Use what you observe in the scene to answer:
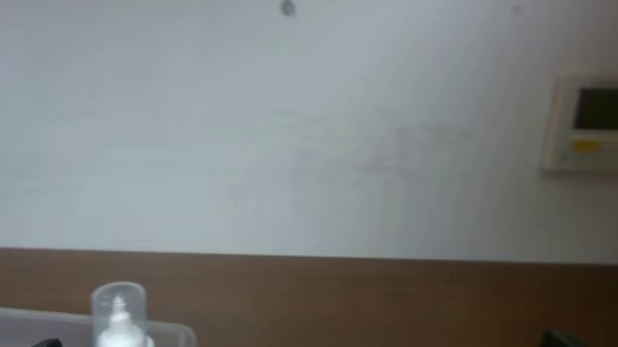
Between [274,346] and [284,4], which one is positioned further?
[284,4]

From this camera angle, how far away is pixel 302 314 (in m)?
0.50

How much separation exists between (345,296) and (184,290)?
7.80 inches

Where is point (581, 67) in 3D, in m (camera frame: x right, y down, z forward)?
(0.340, -0.132, 0.588)

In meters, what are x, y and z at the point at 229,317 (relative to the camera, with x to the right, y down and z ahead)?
(-0.089, 0.161, 0.491)

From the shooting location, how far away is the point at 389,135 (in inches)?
24.02

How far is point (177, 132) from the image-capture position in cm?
60.4

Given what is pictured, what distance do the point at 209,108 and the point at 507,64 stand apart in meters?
0.39

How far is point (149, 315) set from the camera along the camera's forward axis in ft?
1.59

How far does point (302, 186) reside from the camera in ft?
2.06

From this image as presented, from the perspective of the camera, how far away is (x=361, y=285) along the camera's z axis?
0.57m

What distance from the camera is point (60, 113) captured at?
59.4 centimetres

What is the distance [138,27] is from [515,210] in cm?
56.0

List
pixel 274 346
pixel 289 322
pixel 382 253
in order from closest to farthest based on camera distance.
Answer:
pixel 274 346 < pixel 289 322 < pixel 382 253

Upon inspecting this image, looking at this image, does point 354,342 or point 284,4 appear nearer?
point 354,342

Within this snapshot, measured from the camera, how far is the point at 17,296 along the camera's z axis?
0.51 m

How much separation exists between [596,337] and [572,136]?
0.26 m

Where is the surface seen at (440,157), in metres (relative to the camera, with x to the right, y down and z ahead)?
(0.176, -0.021, 0.618)

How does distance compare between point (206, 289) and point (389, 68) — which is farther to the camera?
point (389, 68)

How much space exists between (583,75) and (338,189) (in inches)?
13.41

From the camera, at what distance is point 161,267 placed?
0.60 metres

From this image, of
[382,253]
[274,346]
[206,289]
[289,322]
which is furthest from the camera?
[382,253]

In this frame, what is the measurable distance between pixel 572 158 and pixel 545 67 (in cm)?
12.8
